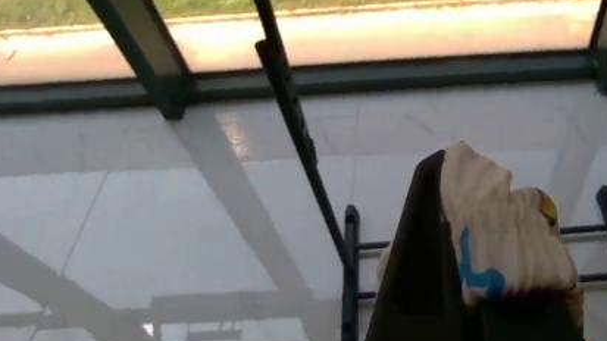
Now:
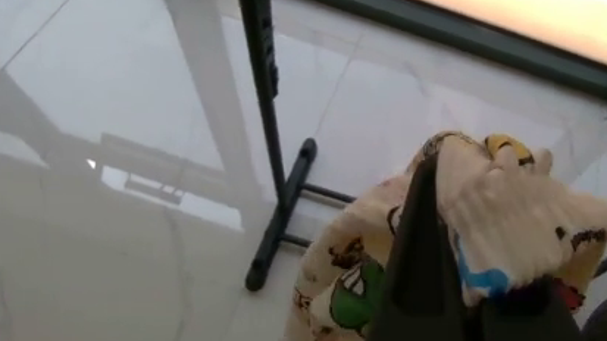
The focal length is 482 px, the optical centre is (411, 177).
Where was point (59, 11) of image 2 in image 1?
[105, 183]
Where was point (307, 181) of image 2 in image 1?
[360, 241]
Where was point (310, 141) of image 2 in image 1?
[351, 207]
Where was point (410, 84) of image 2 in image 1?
[415, 129]
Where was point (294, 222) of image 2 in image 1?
[362, 281]
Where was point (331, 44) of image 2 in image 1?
[336, 124]
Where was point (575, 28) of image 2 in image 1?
[533, 30]
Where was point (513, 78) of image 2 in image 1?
[500, 91]
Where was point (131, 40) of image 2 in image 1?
[171, 183]
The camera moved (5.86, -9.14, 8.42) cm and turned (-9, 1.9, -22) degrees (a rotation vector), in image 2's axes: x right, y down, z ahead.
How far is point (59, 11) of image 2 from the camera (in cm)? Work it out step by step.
Match in image 1: (105, 183)
Lens distortion: too large to triangulate
Depth: about 103.6 cm
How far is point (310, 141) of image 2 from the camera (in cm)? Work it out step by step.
Match in image 1: (351, 207)
Lens distortion: small
With the camera's turn undone = (351, 207) rotated by (9, -1.9, 22) degrees = (342, 105)
Parallax in y = 105 - 141 = -36 px
Pixels from centre = 105 - 177 = -72 px
Depth = (focal length * move down - pixels from centre * move ahead) / parallax = (482 * (-9.14) - (-72) * 8.42) / (-36) = (-4405.48 - (-606.24)) / (-36) = -3799.24 / (-36) = 105.5 cm
